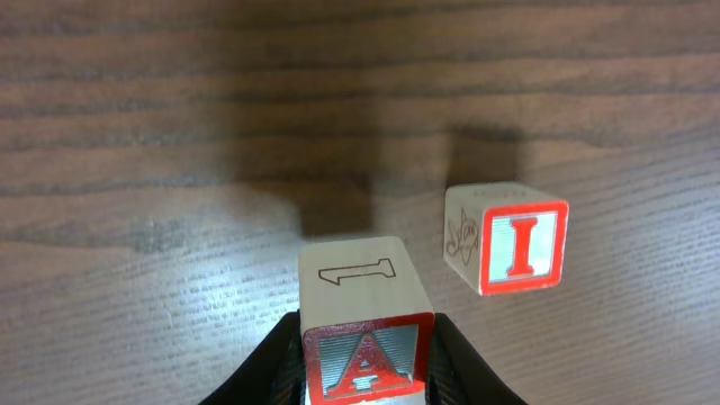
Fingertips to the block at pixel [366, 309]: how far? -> about 0.017 m
